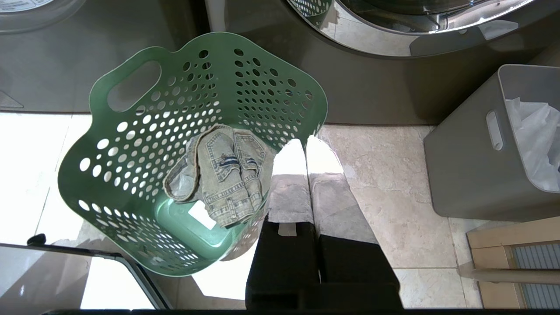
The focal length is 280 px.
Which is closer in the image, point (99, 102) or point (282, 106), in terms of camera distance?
point (99, 102)

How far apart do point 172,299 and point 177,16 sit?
580 mm

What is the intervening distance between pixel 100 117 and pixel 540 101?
0.846 m

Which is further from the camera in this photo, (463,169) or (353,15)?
(463,169)

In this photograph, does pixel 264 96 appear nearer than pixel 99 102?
No

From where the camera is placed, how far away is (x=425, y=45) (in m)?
0.484

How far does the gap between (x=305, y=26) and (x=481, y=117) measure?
0.399 metres

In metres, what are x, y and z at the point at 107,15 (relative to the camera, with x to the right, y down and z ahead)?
(-0.302, -0.249, 0.468)

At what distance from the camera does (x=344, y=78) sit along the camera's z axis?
59.5 centimetres

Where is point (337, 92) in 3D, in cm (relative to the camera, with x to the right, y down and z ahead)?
(11.6, -15.9, 64.4)

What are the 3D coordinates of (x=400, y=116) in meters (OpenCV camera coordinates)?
(0.303, -0.121, 0.748)

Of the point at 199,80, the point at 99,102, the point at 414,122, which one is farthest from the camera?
the point at 414,122

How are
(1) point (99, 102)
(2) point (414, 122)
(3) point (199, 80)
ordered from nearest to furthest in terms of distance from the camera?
(1) point (99, 102) < (3) point (199, 80) < (2) point (414, 122)

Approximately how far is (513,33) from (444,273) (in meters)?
0.546

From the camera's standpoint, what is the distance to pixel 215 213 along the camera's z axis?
600mm

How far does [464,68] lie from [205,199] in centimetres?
59.4

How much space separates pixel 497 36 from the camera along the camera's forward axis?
1.541ft

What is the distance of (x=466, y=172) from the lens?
613 mm

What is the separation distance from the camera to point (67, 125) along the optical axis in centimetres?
71.7

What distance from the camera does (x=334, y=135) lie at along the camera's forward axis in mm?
778

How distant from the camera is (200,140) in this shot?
64.4 cm

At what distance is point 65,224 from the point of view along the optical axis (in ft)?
2.067

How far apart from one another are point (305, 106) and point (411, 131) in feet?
1.393
